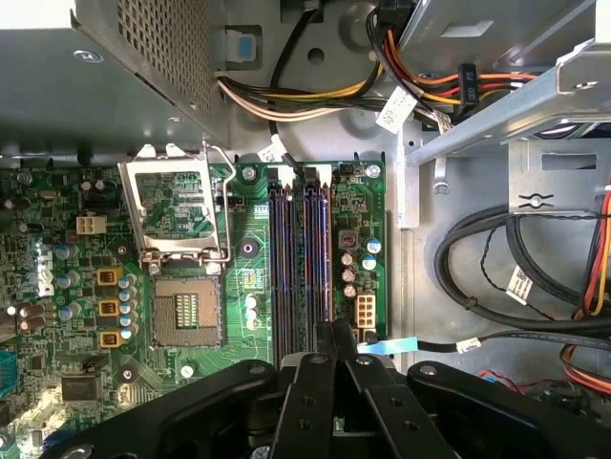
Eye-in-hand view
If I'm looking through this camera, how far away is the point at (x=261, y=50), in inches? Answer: Close to 8.8 in.
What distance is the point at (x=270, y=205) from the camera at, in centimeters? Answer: The camera is 21.3 cm from the point at (x=270, y=205).
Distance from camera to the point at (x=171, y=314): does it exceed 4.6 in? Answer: yes
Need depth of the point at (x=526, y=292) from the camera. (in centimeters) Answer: Depth: 22.6 cm.
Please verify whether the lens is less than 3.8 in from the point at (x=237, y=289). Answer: no
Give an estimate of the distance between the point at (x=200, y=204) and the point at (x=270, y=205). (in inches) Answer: That's roughly 1.6 in.
